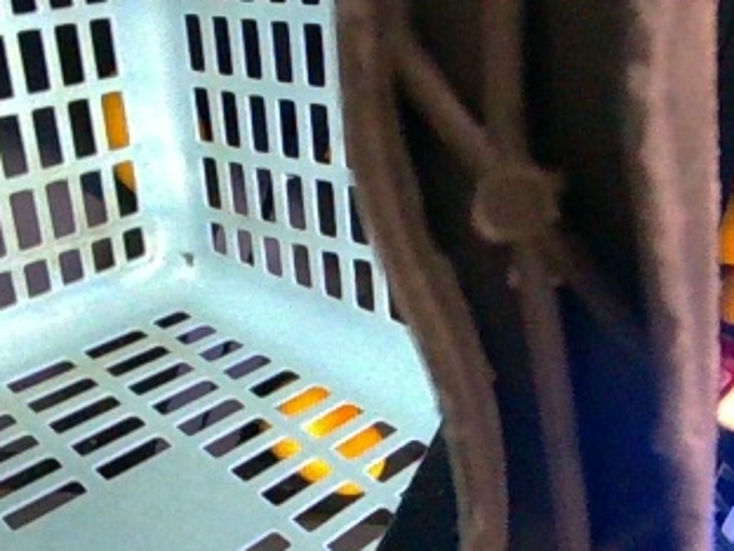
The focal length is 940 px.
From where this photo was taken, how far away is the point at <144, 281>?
roughly 15 in
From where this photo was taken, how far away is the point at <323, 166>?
roughly 12 in
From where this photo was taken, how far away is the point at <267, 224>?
roughly 14 in
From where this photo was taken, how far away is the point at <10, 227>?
roughly 13 in
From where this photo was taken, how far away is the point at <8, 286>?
roughly 13 in
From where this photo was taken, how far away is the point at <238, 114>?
roughly 13 in
